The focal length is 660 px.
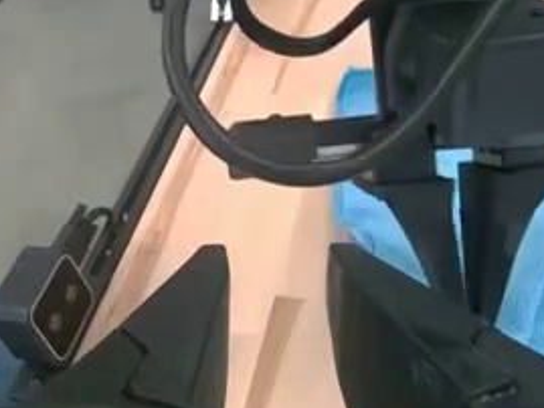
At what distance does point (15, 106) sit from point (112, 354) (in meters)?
2.04

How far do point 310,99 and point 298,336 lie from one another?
0.19 m

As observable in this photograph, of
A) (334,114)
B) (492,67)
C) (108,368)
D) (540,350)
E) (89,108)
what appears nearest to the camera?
(108,368)

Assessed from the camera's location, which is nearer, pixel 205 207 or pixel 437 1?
pixel 437 1

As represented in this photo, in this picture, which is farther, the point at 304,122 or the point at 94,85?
the point at 94,85

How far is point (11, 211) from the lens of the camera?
1.62 meters

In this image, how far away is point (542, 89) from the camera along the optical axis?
0.21 meters

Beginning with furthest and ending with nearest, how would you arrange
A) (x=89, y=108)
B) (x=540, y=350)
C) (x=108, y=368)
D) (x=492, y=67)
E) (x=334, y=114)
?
(x=89, y=108) → (x=334, y=114) → (x=540, y=350) → (x=492, y=67) → (x=108, y=368)

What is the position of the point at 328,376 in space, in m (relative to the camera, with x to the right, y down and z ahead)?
(0.027, 0.084, 0.332)

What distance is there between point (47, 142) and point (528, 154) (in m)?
1.71

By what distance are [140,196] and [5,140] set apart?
61.40 inches

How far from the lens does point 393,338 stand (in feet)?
0.26

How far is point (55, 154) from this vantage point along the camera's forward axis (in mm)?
1748

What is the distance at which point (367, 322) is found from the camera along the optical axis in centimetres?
8.8

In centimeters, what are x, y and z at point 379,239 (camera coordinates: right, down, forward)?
(6.0, 1.9, 38.3)

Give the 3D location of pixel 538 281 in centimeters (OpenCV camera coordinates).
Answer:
(13.4, 3.9, 34.8)

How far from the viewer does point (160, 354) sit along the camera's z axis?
67 mm

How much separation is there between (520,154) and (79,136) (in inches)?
66.02

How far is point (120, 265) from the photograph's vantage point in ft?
1.28

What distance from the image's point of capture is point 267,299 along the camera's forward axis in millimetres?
365

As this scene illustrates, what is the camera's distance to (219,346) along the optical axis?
0.09 m

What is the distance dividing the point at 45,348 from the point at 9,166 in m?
1.55

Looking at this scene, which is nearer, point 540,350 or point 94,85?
point 540,350
